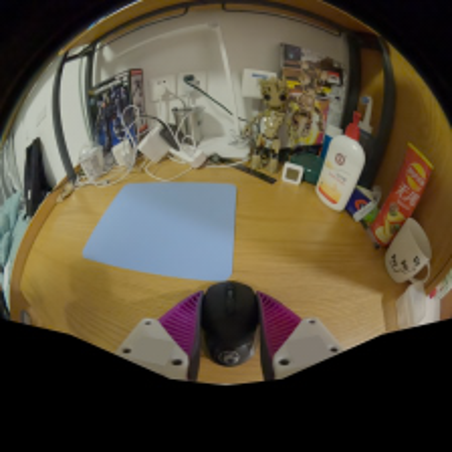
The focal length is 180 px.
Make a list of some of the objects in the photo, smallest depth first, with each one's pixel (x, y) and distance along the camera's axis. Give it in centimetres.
1. white pump bottle: [344, 164]; 24.7 cm
2. blue mouse pad: [182, 231]; 27.2 cm
3. blue toothpaste box: [362, 196]; 30.0 cm
4. gold robot figurine: [273, 91]; 30.6 cm
5. small white digital thermometer: [291, 174]; 35.8 cm
6. white power adapter: [196, 158]; 37.9 cm
7. white power adapter: [154, 146]; 39.7 cm
8. white power adapter: [124, 152]; 41.8 cm

